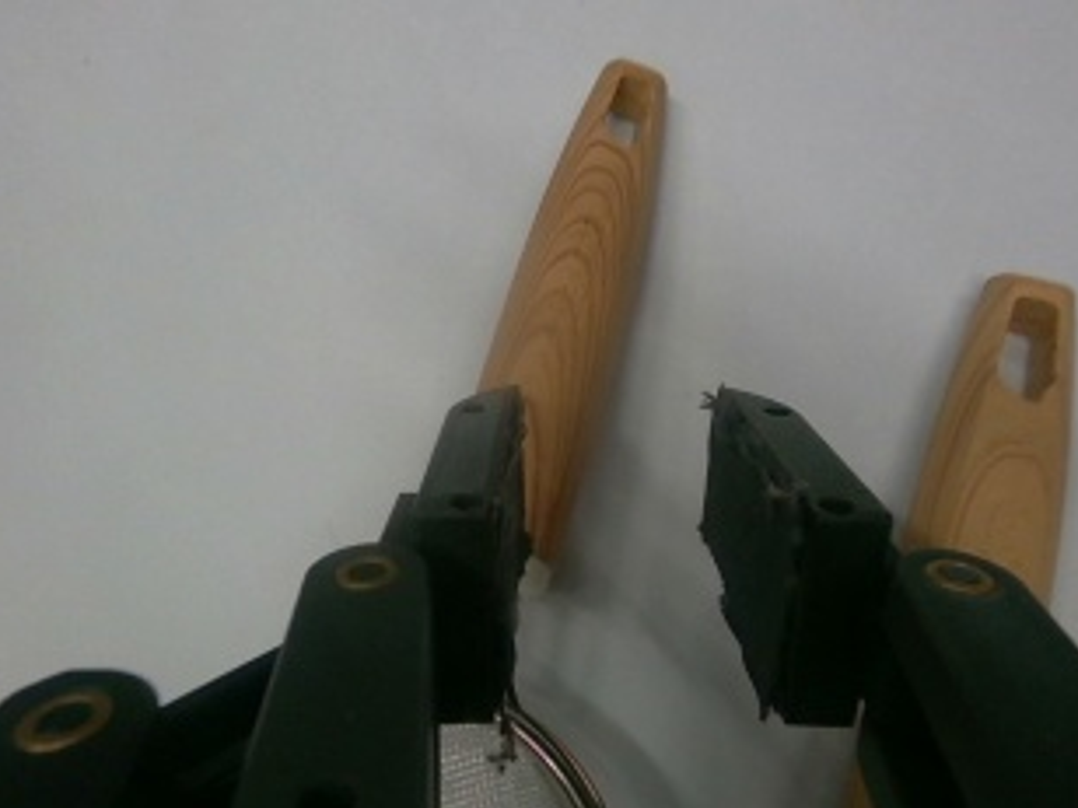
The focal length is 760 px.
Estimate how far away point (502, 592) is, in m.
0.08
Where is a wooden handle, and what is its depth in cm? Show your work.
Location: (565, 313)
Edge pixels: (514, 288), (625, 321)
Size in pixels = √((625 - 514)² + (321 - 288)²) = 116 px
Real size ≈ 2.2 cm
Depth = focal length × real size / size in pixels = 760 × 2.2 / 116 = 14.4 cm
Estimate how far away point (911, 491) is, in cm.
14.4
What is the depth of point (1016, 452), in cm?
12.8
